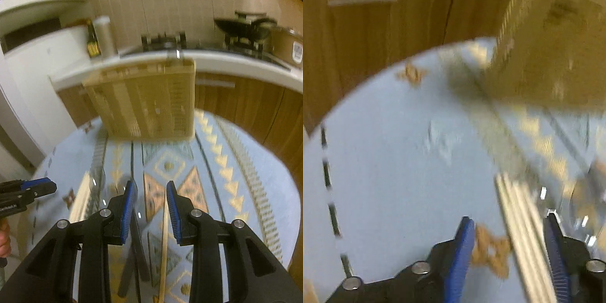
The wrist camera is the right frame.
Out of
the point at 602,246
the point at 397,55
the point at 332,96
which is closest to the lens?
the point at 602,246

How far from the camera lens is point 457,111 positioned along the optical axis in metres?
0.237

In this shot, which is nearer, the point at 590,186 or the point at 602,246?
the point at 602,246

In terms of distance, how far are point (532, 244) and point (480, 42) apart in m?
0.287

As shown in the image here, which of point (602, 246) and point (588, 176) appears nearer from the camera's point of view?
point (602, 246)

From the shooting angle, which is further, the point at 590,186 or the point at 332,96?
the point at 332,96

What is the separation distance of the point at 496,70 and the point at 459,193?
0.453 feet

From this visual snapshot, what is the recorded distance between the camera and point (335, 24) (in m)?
0.392

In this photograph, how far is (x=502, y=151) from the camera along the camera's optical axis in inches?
8.50

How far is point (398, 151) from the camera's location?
0.202m

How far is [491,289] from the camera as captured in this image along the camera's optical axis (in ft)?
0.477

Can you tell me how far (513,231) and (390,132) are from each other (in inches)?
5.37

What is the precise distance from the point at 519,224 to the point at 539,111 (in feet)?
0.455

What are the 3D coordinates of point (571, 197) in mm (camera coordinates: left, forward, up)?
(-105, 195, -42)

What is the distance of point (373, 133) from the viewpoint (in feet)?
0.688

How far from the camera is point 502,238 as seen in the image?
169 millimetres

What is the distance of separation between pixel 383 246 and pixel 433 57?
22.6 cm

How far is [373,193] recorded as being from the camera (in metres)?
0.178

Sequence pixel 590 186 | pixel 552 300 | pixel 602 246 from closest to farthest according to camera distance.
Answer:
pixel 552 300, pixel 602 246, pixel 590 186

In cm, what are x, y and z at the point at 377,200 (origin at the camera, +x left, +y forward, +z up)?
(6.0, 17.5, -3.6)

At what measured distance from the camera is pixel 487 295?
143mm

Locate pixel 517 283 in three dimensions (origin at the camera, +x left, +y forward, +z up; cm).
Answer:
(-4.2, 14.9, -9.5)

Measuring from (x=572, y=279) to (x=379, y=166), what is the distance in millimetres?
166
